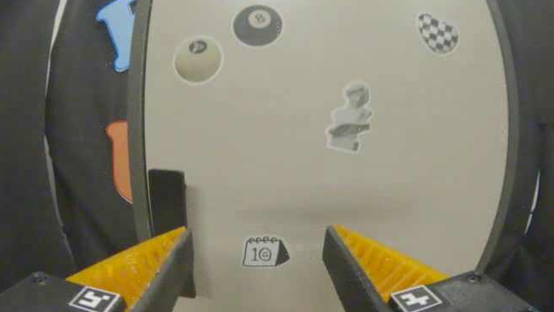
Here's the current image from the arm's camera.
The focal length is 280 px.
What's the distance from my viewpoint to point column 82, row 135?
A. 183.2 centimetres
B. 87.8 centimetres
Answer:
B
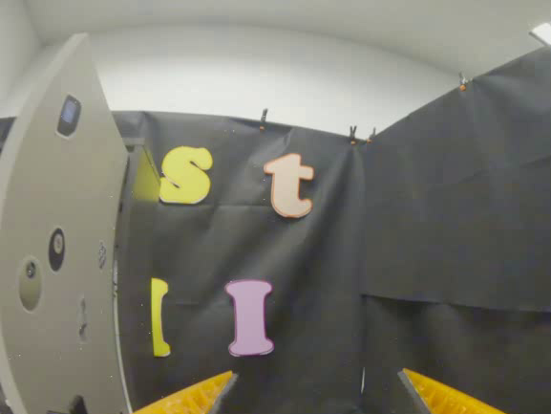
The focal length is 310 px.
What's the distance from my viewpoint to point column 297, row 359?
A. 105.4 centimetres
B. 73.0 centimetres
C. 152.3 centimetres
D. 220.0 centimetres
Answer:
A
